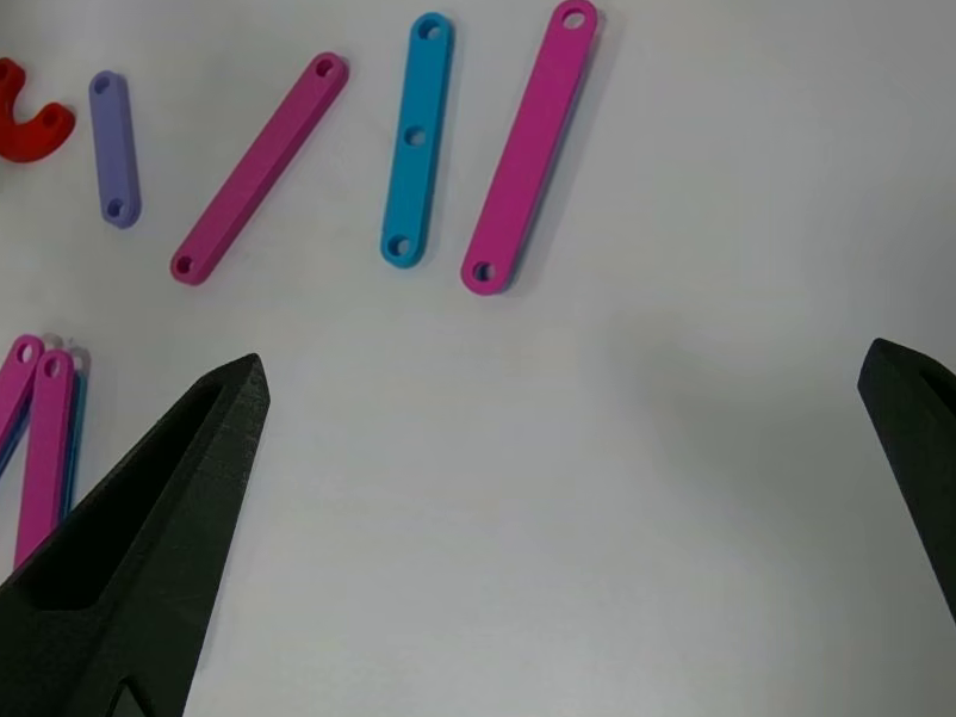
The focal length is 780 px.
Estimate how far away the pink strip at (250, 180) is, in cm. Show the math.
Actual span ≈ 12.9 cm
Endpoints: (179, 281), (339, 56)
Span in pixels = √((339 - 179)² + (281 - 56)²) = 276 px
Distance from the camera = focal length · actual span / span in pixels = 780 · 12.9 / 276 = 36.5 cm
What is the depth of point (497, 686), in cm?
29.4
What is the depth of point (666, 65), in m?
0.320
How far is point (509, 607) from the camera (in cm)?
29.8
